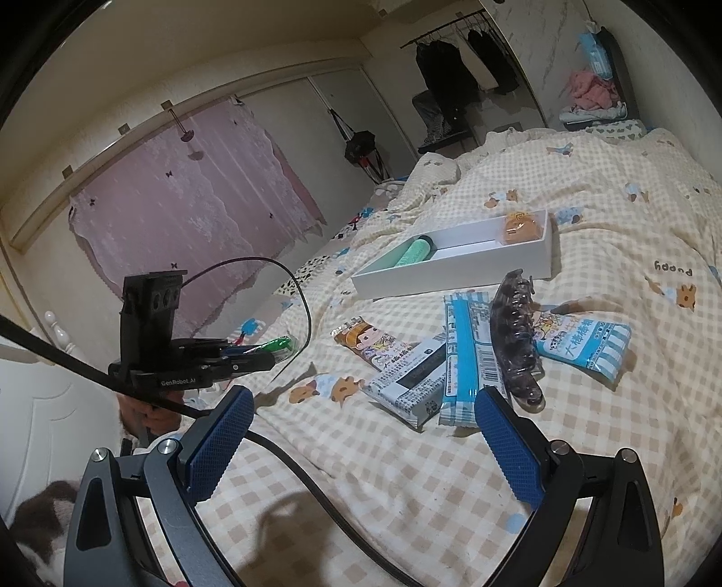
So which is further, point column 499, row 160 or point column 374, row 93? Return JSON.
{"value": "point column 374, row 93"}
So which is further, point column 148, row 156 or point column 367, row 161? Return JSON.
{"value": "point column 367, row 161"}
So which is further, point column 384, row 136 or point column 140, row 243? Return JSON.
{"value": "point column 384, row 136"}
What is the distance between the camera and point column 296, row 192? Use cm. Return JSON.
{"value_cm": 178}
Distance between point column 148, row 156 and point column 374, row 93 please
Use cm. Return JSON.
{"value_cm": 224}
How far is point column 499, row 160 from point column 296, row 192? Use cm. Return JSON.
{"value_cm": 155}
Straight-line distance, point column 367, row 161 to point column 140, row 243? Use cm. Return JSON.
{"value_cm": 181}
